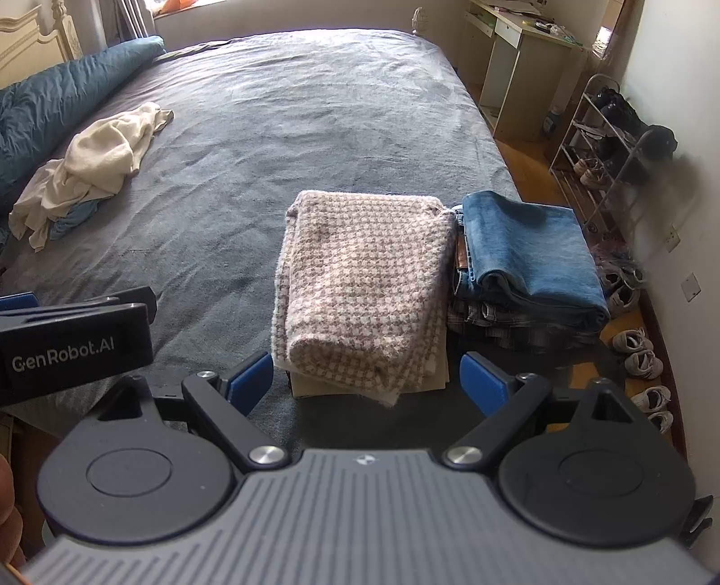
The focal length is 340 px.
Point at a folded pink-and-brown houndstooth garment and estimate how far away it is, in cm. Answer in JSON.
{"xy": [365, 279], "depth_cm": 40.0}
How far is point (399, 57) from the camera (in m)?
1.052
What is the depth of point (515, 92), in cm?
136.9
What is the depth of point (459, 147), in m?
0.766
